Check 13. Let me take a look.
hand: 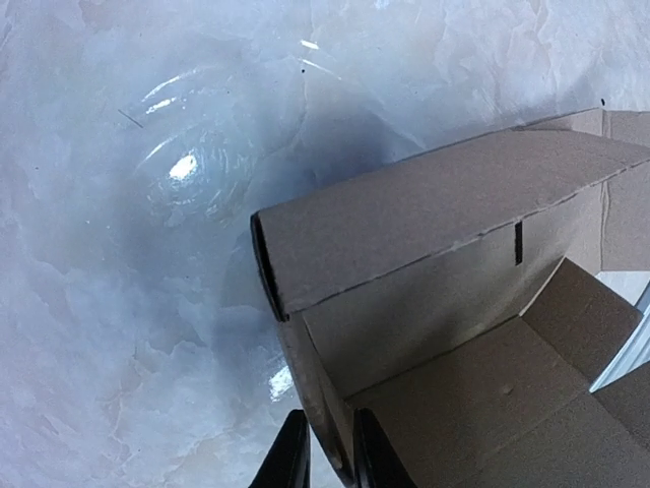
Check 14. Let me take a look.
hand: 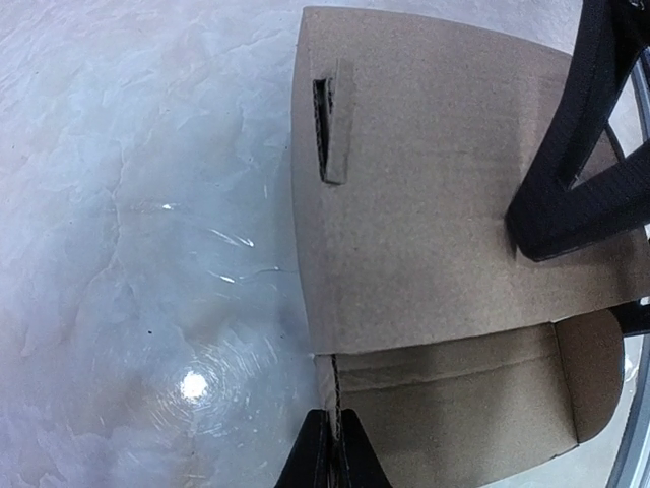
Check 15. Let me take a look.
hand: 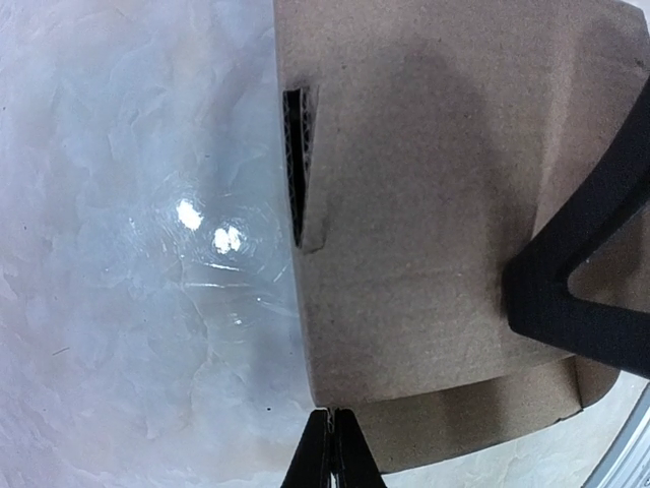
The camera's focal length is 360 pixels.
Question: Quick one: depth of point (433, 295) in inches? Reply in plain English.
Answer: Approximately 2.9 inches.

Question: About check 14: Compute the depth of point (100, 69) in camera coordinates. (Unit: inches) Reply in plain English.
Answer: Looks like 6.3 inches.

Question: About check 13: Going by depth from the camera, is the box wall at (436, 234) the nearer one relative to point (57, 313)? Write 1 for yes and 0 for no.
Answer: 1

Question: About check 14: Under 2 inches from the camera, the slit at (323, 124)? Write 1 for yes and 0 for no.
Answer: 0

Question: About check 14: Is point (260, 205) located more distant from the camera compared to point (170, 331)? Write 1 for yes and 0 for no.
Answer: 1

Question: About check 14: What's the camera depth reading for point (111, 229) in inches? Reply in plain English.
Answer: It's 5.1 inches away.

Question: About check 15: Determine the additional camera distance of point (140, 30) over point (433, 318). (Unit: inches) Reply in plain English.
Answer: Around 1.6 inches deeper.

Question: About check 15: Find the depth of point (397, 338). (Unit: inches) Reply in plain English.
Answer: The depth is 2.9 inches.

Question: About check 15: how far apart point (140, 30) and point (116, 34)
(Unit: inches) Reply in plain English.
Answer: Roughly 0.5 inches in a straight line.

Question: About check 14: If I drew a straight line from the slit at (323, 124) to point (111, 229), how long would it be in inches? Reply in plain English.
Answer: Looks like 4.0 inches.

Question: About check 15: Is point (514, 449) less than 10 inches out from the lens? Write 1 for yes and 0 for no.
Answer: 1

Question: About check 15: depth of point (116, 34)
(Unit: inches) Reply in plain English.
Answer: Close to 4.5 inches.

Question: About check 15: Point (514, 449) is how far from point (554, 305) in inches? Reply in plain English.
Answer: Best guess: 5.4 inches.

